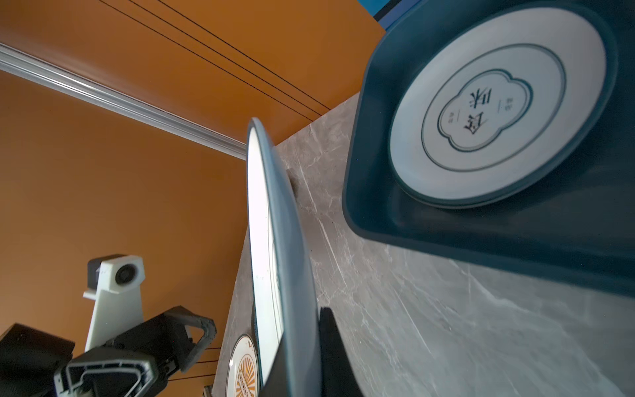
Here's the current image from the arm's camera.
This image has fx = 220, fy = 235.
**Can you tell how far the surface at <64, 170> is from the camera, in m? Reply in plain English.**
The z-distance from the camera to the surface at <64, 170> is 0.569 m.

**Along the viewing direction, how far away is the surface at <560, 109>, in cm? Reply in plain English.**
In camera coordinates, the surface at <560, 109> has a depth of 15.9 cm.

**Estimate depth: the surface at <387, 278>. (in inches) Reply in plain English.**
The distance from the camera to the surface at <387, 278> is 10.7 in.

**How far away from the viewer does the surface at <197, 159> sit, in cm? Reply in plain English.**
The camera is separated from the surface at <197, 159> by 74.0 cm.

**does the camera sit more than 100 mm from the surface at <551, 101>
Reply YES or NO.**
YES

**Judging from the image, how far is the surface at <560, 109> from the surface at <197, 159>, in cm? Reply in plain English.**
The distance from the surface at <560, 109> to the surface at <197, 159> is 80.3 cm.

